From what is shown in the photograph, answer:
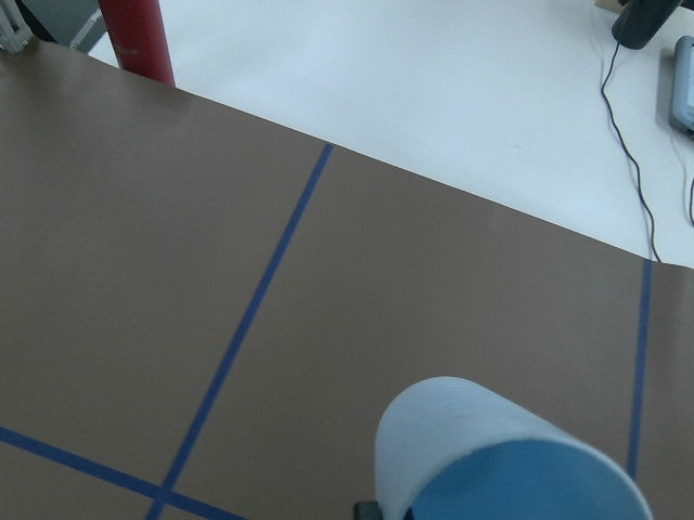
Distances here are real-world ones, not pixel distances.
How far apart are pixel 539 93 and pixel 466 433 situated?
791mm

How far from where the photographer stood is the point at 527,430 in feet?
0.57

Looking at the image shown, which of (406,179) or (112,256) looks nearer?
(112,256)

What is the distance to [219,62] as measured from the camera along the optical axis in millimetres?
749

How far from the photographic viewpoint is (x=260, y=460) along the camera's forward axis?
437 millimetres

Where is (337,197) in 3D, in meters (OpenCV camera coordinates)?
(-0.011, -0.072, 0.560)

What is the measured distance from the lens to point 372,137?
0.73 meters

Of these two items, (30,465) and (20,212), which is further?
(20,212)

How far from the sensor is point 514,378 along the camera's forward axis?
503 mm

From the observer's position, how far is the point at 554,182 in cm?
75.1

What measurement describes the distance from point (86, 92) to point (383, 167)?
1.138 ft

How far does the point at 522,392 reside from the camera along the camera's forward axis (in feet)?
1.64

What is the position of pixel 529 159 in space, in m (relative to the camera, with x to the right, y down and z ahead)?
(0.275, -0.156, 0.762)

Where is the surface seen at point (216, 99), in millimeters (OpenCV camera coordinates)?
(-186, -233, 716)

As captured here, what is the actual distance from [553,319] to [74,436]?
1.546ft

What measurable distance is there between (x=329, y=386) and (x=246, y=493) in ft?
0.38

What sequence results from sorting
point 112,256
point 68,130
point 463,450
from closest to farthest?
1. point 463,450
2. point 112,256
3. point 68,130

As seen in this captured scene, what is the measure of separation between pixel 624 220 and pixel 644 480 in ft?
1.30

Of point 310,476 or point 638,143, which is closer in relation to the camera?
point 310,476

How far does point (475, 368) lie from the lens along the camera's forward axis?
501mm

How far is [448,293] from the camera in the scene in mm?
531

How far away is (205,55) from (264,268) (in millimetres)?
414

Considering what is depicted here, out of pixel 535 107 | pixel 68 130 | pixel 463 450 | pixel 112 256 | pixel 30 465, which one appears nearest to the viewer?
pixel 463 450
